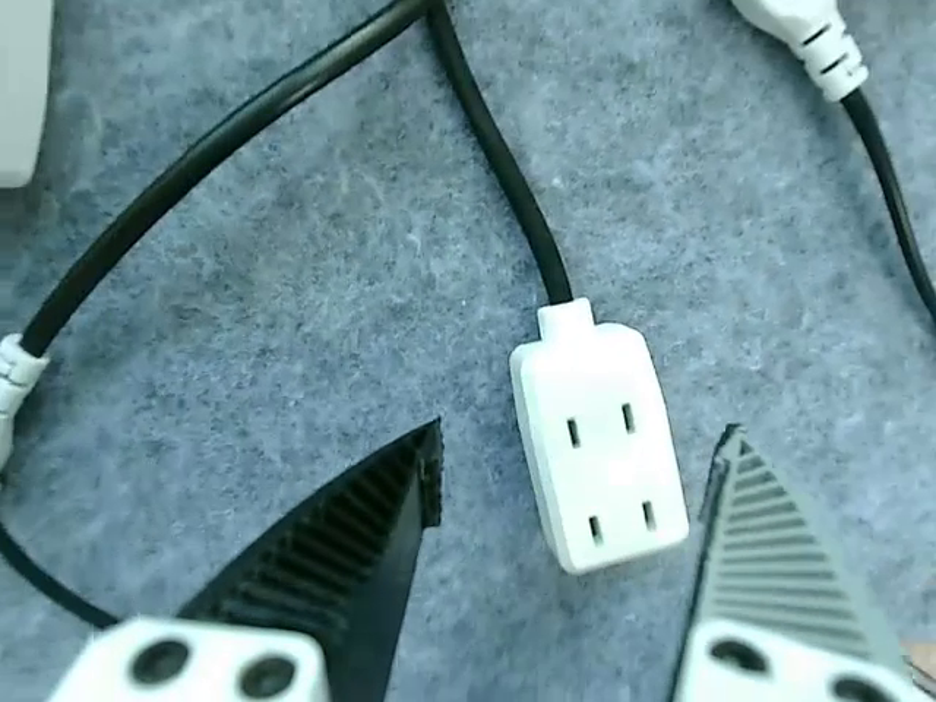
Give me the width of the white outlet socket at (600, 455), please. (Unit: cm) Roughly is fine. about 3 cm
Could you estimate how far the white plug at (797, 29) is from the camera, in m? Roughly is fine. about 0.14 m
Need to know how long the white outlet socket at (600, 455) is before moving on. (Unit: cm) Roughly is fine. about 6 cm
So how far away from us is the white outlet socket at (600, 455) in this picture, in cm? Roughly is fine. about 14 cm
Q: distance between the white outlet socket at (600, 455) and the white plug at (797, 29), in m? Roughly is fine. about 0.10 m
